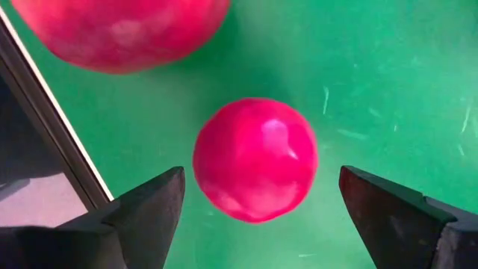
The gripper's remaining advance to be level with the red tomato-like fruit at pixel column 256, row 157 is 0.4 inches.
